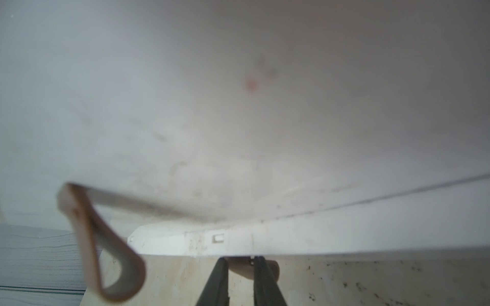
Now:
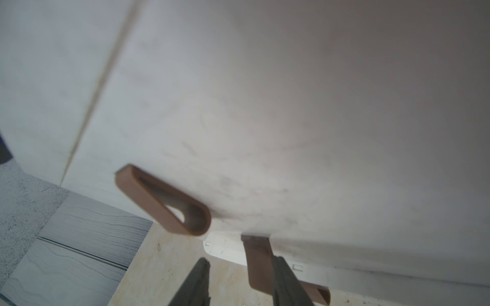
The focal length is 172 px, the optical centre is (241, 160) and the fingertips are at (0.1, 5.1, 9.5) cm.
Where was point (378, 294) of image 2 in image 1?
[320, 245]
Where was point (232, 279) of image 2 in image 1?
[185, 275]
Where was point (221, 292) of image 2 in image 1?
[174, 294]
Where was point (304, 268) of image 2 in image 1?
[225, 236]
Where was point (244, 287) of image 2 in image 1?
[197, 281]
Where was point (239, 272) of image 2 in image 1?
[192, 264]
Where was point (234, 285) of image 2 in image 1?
[187, 282]
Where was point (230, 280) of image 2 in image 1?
[183, 276]
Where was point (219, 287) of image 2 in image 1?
[171, 289]
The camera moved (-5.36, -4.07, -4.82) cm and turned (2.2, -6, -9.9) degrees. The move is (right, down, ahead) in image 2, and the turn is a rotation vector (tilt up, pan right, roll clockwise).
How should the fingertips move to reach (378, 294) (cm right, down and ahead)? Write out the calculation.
In image 1: (320, 245)
Lens distortion: small
Corrected for the turn = (320, 245) rotated by (-2.2, 6, 9.9) degrees = (327, 273)
Parallax in x = 327 - 378 = -51 px
Pixels from centre = 327 - 241 = 86 px
Depth = (focal length * move right - pixels from centre * move ahead) / parallax = (172 * (-5.36) - 86 * (-4.82)) / (-51) = (-921.92 - (-414.52)) / (-51) = -507.4 / (-51) = 9.9 cm
Right of the camera ~ 7.9 cm
Down from the camera ~ 7.2 cm
From the fingertips = (right, down, depth) - fingertips = (7.9, 7.2, 9.9) - (0.1, 5.1, 9.5) = (7.8, 2.1, 0.4) cm
Between the fingers? no
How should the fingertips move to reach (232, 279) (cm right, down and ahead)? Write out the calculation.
In image 1: (185, 275)
Lens distortion: small
Corrected for the turn = (185, 275) rotated by (-2.2, 6, 9.9) degrees = (184, 271)
Parallax in x = 184 - 232 = -48 px
Pixels from centre = 184 - 241 = -57 px
Depth = (focal length * move right - pixels from centre * move ahead) / parallax = (172 * (-5.36) - (-57) * (-4.82)) / (-48) = (-921.92 - 274.74) / (-48) = -1196.66 / (-48) = 24.9 cm
Right of the camera ~ -1.3 cm
Down from the camera ~ 16.0 cm
From the fingertips = (right, down, depth) - fingertips = (-1.3, 16.0, 24.9) - (0.1, 5.1, 9.5) = (-1.4, 10.9, 15.4) cm
Between the fingers? no
